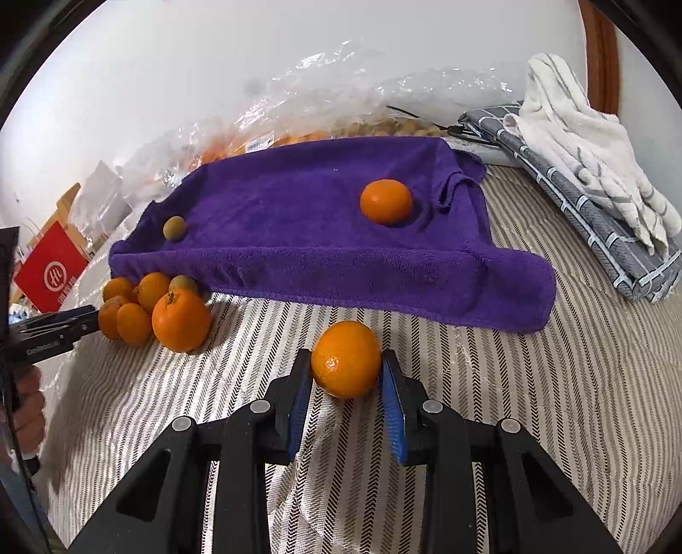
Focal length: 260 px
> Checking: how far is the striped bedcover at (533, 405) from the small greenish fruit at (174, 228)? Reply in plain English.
About 32.9 centimeters.
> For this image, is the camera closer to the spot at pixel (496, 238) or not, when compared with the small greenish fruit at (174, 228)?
Yes
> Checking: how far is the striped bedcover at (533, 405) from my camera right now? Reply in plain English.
It's roughly 9.6 centimeters from the lens.
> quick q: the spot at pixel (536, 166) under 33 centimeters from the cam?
Yes
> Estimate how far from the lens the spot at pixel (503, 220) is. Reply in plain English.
Estimated at 19.3 centimeters.
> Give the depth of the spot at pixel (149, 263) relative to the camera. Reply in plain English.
I'd estimate 17.7 centimeters.
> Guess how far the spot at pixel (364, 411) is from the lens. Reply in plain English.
Roughly 11.3 centimeters.
